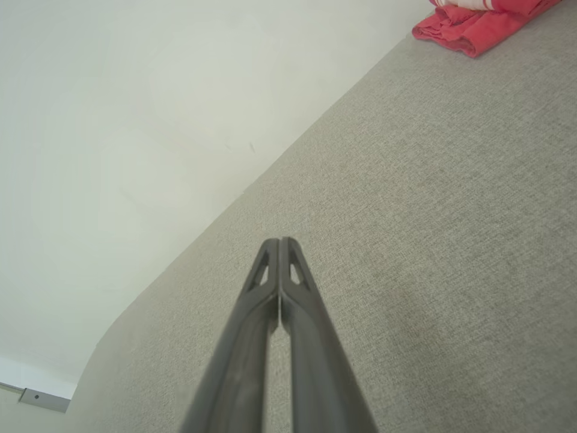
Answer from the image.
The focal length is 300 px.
From the camera's point of view, is the point at (457,17) or the point at (443,124) farther away? Answer: point at (457,17)
What is the distance between the point at (394,205) and the point at (199,196), measured point to point (millimetres)? Just the number. Answer: 541
How far away from the viewer does the point at (443,83) sit (millimetres)? Just the number. Answer: 247
Is the point at (199,196) nearer the camera than the point at (394,205), or is it the reverse? Answer: point at (394,205)
Calculate the distance from the point at (457,17) to the point at (443,83). I need it in millimetres. Just the number. Answer: 71
Report the depth value at the point at (484,290). I need it in millimetres. Just the number. Answer: 137
